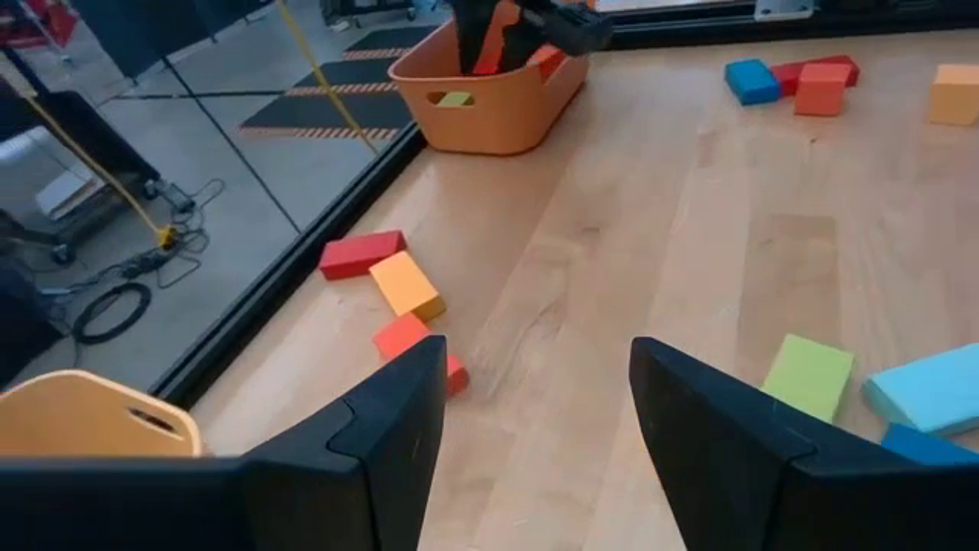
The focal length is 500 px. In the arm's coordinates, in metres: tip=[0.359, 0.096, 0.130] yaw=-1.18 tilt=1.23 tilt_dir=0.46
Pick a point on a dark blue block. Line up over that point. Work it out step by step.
Dark blue block: at (920, 446)
Spot straight below the gripper: below the image
Offset right in the image ≈ 0.127 m
Offset up in the image ≈ 0.027 m
Image right, in the arm's axes = (cos(yaw), sin(yaw)) = (cos(-1.18), sin(-1.18)) = (0.381, -0.925)
Image up, in the arm's axes = (-sin(yaw), cos(yaw)) = (0.925, 0.381)
Move = offset right · image right + offset up · image up = 0.127 · (0.381, -0.925) + 0.027 · (0.925, 0.381) = (0.073, -0.107) m
Goal = tip + move = (0.359, 0.096) + (0.073, -0.107) = (0.432, -0.011) m
Distance to move = √(0.073² + (-0.107)²) = 0.130 m
Lined up before moving (within 0.02 m)? 0.130 ≥ 0.02, so no
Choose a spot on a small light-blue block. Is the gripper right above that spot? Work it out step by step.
Small light-blue block: at (753, 83)
Spot straight below the gripper: below the image
Offset right in the image ≈ 0.194 m
Offset up in the image ≈ 0.355 m
Image right, in the arm's axes = (cos(yaw), sin(yaw)) = (cos(-1.18), sin(-1.18)) = (0.381, -0.925)
Image up, in the arm's axes = (-sin(yaw), cos(yaw)) = (0.925, 0.381)
Move = offset right · image right + offset up · image up = 0.194 · (0.381, -0.925) + 0.355 · (0.925, 0.381) = (0.402, -0.044) m
Goal = tip + move = (0.359, 0.096) + (0.402, -0.044) = (0.761, 0.052) m
Distance to move = √(0.402² + (-0.044)²) = 0.404 m
Lined up (within 0.02 m)? 0.404 ≥ 0.02, so no
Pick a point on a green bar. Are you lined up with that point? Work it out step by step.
Green bar: at (814, 366)
Spot straight below the gripper: below the image
Offset right in the image ≈ 0.115 m
Offset up in the image ≈ 0.075 m
Image right, in the arm's axes = (cos(yaw), sin(yaw)) = (cos(-1.18), sin(-1.18)) = (0.381, -0.925)
Image up, in the arm's axes = (-sin(yaw), cos(yaw)) = (0.925, 0.381)
Move = offset right · image right + offset up · image up = 0.115 · (0.381, -0.925) + 0.075 · (0.925, 0.381) = (0.113, -0.078) m
Goal = tip + move = (0.359, 0.096) + (0.113, -0.078) = (0.472, 0.018) m
Distance to move = √(0.113² + (-0.078)²) = 0.137 m
Lined up (within 0.02 m)? 0.137 ≥ 0.02, so no
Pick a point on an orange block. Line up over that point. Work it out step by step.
Orange block: at (823, 77)
Spot straight below the gripper: below the image
Offset right in the image ≈ 0.227 m
Offset up in the image ≈ 0.311 m
Image right, in the arm's axes = (cos(yaw), sin(yaw)) = (cos(-1.18), sin(-1.18)) = (0.381, -0.925)
Image up, in the arm's axes = (-sin(yaw), cos(yaw)) = (0.925, 0.381)
Move = offset right · image right + offset up · image up = 0.227 · (0.381, -0.925) + 0.311 · (0.925, 0.381) = (0.374, -0.091) m
Goal = tip + move = (0.359, 0.096) + (0.374, -0.091) = (0.733, 0.005) m
Distance to move = √(0.374² + (-0.091)²) = 0.385 m
Lined up before moving (within 0.02 m)? 0.385 ≥ 0.02, so no
